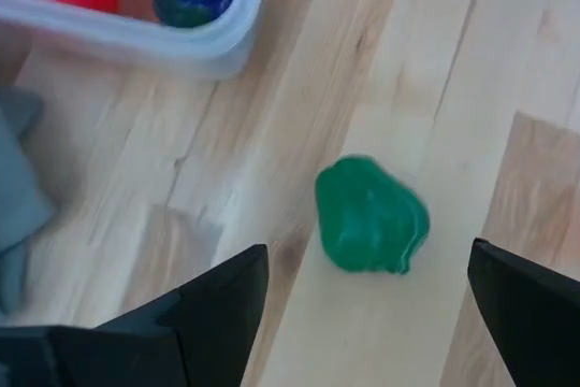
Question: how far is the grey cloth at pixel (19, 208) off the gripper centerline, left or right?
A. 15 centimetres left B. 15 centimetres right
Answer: A. 15 centimetres left

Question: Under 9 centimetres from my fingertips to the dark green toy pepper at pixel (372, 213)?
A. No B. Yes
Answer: B. Yes

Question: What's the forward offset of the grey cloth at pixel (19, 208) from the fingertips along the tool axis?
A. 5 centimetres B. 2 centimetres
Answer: A. 5 centimetres

